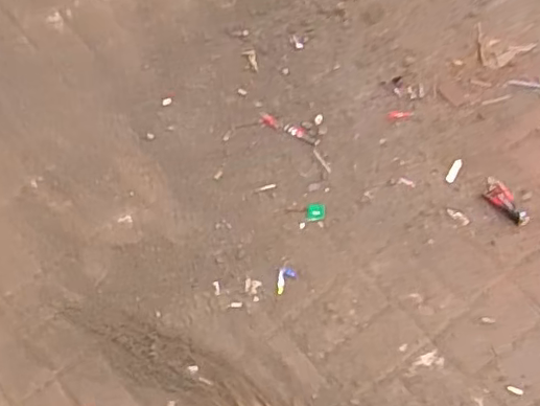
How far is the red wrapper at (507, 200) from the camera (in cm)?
135.1
